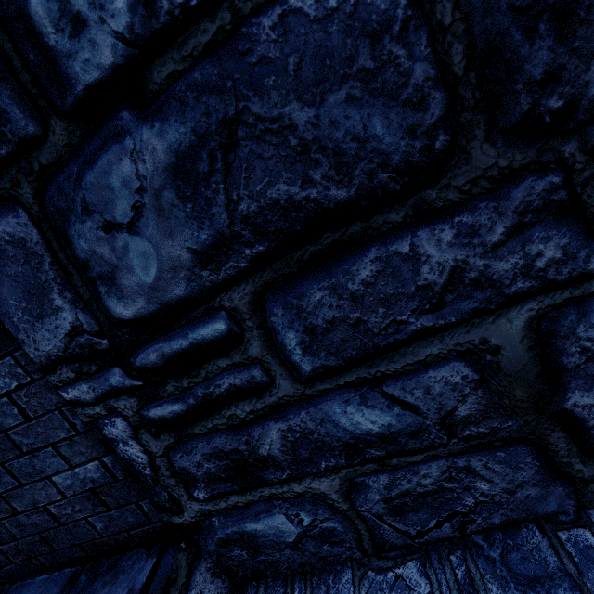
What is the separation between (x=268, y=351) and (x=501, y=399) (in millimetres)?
866

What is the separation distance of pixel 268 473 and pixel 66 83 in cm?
154

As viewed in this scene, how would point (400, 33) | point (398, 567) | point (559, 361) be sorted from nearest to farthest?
point (400, 33) < point (559, 361) < point (398, 567)

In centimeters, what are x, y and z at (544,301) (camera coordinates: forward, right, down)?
(95, 79, 1)

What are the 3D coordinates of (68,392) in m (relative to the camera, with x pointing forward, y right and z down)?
(1.24, -0.95, 0.40)

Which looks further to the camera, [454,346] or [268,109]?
[454,346]

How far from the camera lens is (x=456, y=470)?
120 cm

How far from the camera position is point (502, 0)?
727 millimetres

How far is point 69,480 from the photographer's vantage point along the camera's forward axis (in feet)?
4.73

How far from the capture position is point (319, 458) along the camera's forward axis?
1.23m

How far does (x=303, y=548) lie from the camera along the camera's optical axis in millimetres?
1418

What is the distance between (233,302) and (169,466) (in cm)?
85

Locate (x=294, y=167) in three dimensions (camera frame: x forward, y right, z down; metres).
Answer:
(0.88, -0.01, -0.38)

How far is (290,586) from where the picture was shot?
4.79 ft

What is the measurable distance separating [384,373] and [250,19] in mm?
1139

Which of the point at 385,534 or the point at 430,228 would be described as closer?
the point at 430,228

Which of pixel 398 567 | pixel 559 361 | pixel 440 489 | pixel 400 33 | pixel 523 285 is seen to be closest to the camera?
pixel 400 33

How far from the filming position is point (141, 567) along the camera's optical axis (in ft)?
4.59

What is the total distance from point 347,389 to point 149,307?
0.78 metres

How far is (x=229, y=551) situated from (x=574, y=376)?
5.52ft

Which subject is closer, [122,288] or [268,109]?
[268,109]

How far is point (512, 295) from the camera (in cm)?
96

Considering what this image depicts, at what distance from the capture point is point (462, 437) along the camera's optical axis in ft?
3.76
